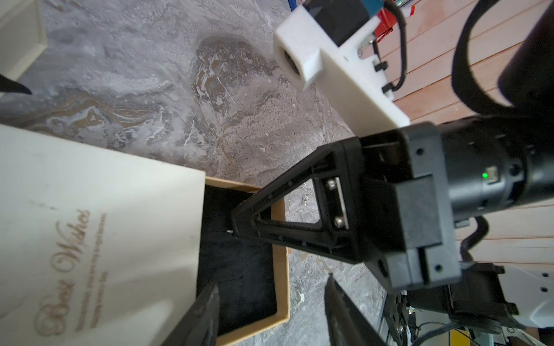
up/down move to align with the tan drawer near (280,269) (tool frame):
3.9 cm down
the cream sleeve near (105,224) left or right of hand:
Left
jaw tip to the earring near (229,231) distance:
5.0 cm
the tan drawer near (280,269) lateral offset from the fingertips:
0.6 cm right
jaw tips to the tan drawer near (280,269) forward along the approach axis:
4.1 cm
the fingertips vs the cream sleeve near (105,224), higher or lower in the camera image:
Lower
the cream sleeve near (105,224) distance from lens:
7.9 cm
